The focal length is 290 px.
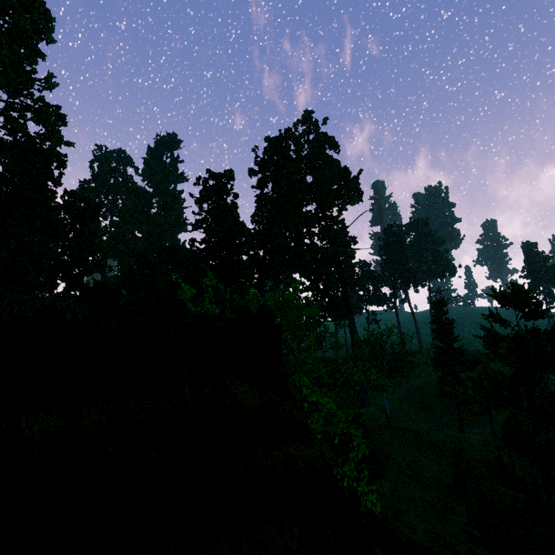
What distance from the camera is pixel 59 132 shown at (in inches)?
1249

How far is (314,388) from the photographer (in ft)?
20.2

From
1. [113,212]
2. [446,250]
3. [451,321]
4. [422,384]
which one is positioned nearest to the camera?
[451,321]

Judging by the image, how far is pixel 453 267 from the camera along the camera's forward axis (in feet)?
230

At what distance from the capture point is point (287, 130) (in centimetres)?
4585

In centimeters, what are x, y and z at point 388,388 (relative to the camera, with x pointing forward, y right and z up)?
(5112, 1954, -1951)

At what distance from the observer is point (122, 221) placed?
67.2 m

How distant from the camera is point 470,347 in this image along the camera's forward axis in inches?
2870

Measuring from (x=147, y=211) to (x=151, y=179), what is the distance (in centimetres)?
1269

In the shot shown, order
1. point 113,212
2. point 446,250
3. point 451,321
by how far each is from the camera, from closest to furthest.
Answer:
1. point 451,321
2. point 113,212
3. point 446,250

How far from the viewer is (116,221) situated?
2650 inches

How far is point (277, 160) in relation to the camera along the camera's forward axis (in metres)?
45.0

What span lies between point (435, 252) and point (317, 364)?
77.6 meters

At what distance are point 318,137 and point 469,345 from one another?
6294cm

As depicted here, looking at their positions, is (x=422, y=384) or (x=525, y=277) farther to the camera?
(x=525, y=277)

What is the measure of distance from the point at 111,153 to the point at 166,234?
92.5 ft

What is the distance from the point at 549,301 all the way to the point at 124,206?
10588 cm

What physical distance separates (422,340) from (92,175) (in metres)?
91.9

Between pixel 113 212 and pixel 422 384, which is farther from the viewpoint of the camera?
pixel 113 212

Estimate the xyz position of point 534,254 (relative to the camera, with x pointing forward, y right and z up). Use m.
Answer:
(70.28, 63.00, 5.68)

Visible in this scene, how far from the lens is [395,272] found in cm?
6737

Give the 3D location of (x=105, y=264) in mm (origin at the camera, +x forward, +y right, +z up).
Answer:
(70482, -41071, 3162)
